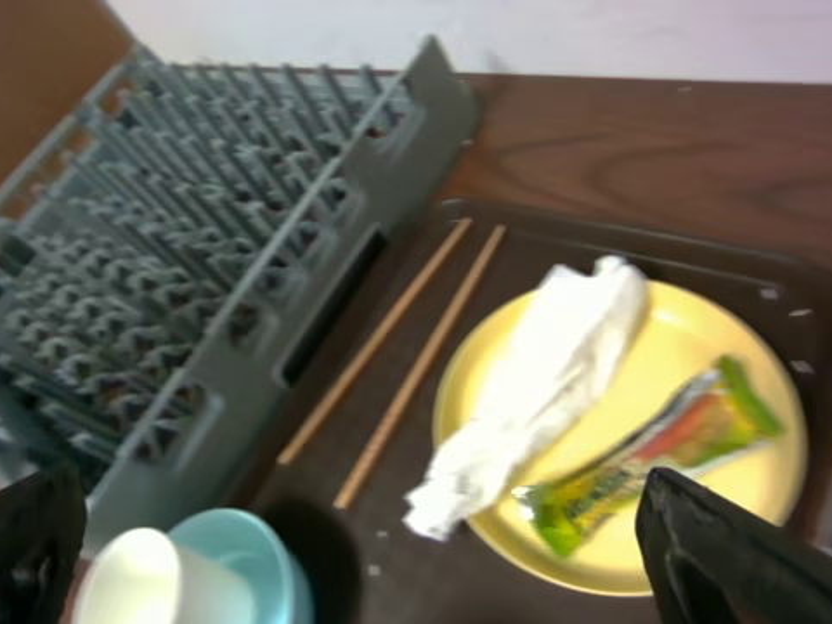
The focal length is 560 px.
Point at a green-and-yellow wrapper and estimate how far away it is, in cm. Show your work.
Pixel: (715, 422)
Edges: (537, 532), (752, 393)
Apparent size = √((752 - 537)² + (532 - 393)²) = 256 px
Actual size ≈ 13.5 cm
Distance = focal length · actual size / apparent size = 560 · 13.5 / 256 = 29.5 cm
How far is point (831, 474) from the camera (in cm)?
26.7
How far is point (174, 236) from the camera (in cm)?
60.2
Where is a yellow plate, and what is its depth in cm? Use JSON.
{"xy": [692, 330], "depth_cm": 32.7}
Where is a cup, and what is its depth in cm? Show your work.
Pixel: (153, 583)
Edges: (85, 576), (238, 576)
Apparent size = 238 - 85 = 153 px
Actual size ≈ 8.7 cm
Distance = focal length · actual size / apparent size = 560 · 8.7 / 153 = 31.8 cm
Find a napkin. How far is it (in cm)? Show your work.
Pixel: (550, 375)
Edges: (448, 534), (621, 260)
Apparent size = √((621 - 448)² + (534 - 260)²) = 324 px
Actual size ≈ 18.9 cm
Distance = focal length · actual size / apparent size = 560 · 18.9 / 324 = 32.7 cm
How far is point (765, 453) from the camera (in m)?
0.279
